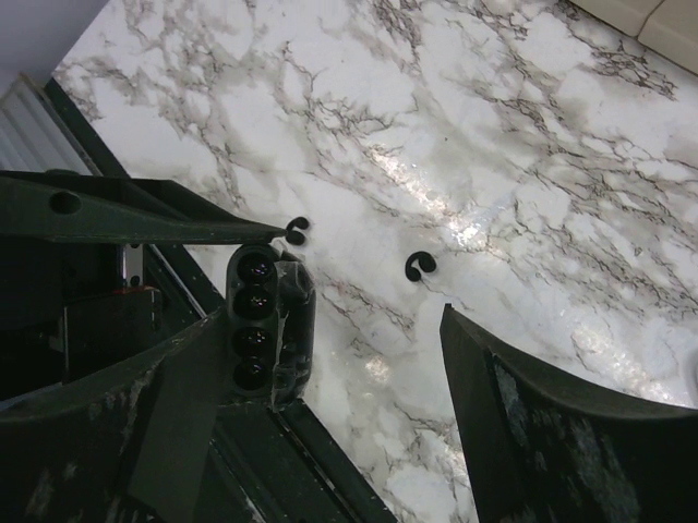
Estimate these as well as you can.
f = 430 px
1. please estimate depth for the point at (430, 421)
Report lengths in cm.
34.0 centimetres
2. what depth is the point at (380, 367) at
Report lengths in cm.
35.8 centimetres
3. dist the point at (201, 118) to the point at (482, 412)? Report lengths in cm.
44.1 centimetres
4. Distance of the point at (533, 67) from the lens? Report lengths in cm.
35.1 centimetres
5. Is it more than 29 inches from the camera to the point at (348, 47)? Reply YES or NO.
NO
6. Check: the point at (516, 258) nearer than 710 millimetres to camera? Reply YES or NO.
YES
